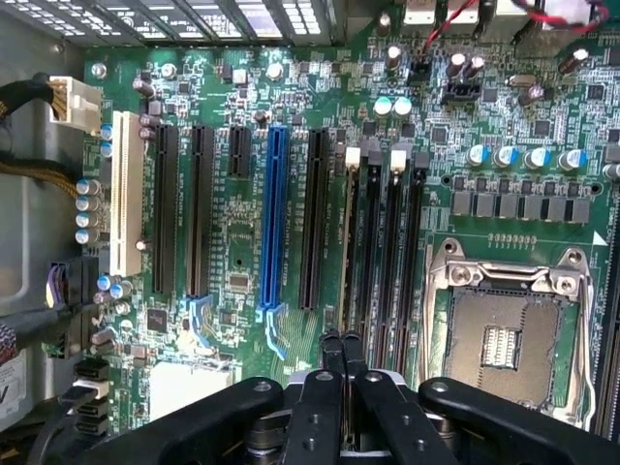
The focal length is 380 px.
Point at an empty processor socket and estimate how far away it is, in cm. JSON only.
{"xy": [503, 329], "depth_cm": 18.4}
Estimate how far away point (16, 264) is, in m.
0.189
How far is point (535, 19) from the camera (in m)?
0.150
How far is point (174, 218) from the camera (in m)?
0.206
